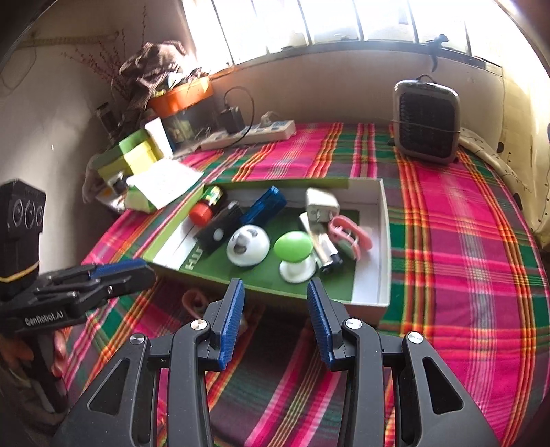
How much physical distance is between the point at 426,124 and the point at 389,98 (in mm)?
226

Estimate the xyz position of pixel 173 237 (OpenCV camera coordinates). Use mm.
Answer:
(-128, 8, 250)

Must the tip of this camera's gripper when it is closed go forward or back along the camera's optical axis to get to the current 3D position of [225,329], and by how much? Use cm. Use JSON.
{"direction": "back", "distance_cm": 5.1}

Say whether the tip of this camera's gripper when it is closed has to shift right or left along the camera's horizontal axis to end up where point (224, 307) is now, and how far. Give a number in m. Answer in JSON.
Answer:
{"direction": "left", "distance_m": 0.024}

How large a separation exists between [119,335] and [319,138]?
489 millimetres

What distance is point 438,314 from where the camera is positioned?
12.3cm

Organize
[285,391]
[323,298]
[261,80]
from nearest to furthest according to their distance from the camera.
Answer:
[323,298]
[285,391]
[261,80]

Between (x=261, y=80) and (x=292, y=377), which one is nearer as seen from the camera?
(x=292, y=377)

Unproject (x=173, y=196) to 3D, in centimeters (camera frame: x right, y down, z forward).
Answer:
(-18.4, -6.5, 35.7)

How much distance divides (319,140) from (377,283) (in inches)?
13.23

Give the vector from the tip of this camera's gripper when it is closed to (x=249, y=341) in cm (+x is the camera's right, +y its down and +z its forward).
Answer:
(-2.1, 5.4, 2.7)

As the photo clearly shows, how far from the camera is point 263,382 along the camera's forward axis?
0.420 feet

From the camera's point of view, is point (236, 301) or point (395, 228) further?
point (395, 228)

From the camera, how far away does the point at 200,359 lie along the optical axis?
0.06m

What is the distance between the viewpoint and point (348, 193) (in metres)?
0.23

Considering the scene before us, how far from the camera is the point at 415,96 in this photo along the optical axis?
0.708 feet

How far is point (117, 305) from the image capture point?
8.36 inches

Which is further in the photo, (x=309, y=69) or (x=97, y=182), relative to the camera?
(x=97, y=182)

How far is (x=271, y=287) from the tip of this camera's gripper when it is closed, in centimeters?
5.9

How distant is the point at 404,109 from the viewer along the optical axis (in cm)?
24.3

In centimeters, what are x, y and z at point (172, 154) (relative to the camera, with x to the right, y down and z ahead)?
(-33.4, -25.2, 61.1)

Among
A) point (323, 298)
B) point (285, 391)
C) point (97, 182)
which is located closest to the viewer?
point (323, 298)

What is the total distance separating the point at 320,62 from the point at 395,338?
59.7 cm

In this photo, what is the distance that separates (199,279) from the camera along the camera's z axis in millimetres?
172

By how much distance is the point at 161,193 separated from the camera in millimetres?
349

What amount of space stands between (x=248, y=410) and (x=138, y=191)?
14.84 inches

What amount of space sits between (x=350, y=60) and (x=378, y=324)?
1.822 feet
